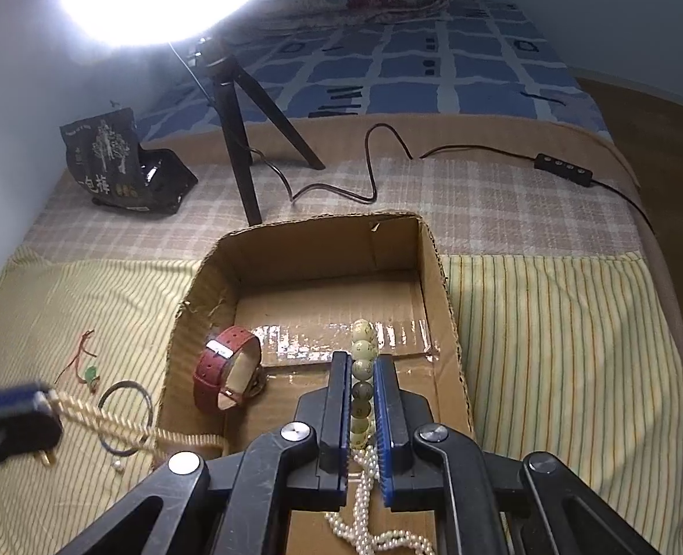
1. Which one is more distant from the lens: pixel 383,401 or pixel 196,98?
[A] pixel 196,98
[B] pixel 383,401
A
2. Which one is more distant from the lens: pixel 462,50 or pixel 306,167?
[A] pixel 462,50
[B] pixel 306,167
A
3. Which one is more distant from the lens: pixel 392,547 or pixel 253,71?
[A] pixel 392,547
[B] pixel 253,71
B
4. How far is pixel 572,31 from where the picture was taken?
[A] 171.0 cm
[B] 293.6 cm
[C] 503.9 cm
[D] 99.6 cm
D
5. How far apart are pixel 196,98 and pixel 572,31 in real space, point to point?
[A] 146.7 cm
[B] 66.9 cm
A
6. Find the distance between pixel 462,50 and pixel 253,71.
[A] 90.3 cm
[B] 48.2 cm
B
